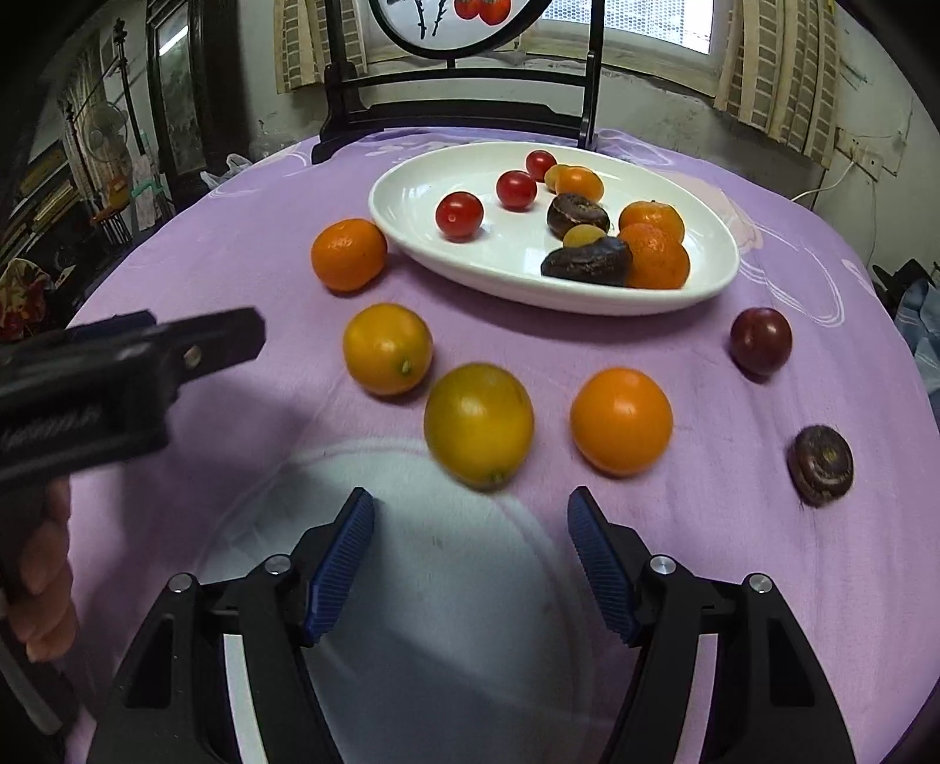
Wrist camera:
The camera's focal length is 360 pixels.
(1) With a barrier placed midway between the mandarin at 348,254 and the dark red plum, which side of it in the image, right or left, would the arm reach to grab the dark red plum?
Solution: right
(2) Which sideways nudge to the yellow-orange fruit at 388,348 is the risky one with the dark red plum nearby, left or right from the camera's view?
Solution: right
